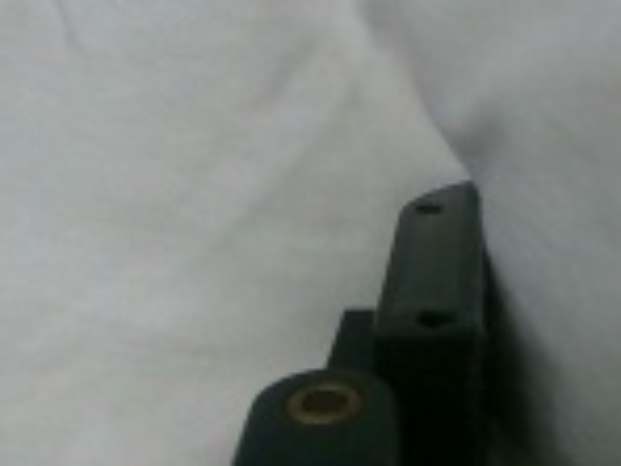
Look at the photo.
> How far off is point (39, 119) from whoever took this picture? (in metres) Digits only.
0.14
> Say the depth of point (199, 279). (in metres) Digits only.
0.12
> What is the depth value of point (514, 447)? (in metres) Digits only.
0.09
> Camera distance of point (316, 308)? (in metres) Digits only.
0.11
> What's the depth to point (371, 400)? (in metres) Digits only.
0.07
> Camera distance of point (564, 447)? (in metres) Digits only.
0.08
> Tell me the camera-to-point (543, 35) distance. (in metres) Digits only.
0.08
